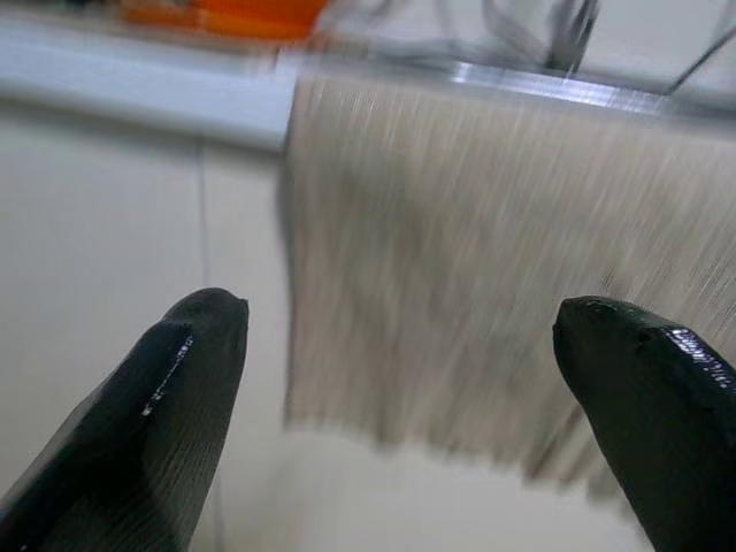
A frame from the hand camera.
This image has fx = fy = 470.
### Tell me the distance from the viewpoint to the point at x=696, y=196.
Approximately 23 centimeters

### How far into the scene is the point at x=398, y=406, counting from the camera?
Approximately 35 centimeters

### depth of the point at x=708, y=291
Approximately 24 centimeters

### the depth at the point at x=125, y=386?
Approximately 6 centimeters

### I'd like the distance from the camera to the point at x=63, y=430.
Approximately 6 centimeters

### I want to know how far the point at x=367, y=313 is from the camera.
Approximately 31 centimeters

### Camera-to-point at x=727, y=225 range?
Approximately 23 centimeters

